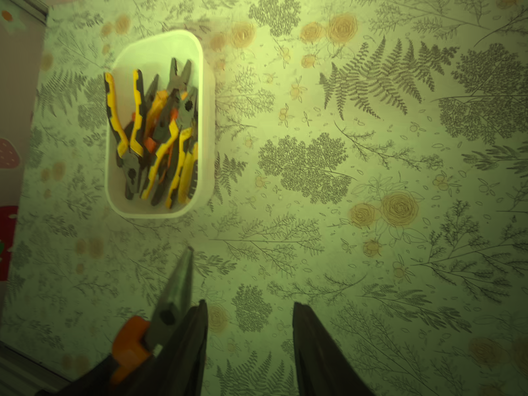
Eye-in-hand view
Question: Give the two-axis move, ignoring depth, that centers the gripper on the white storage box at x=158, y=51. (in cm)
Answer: 14.4 to the left, 11.9 up

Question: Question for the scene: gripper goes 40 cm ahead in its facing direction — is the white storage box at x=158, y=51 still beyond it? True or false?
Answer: False

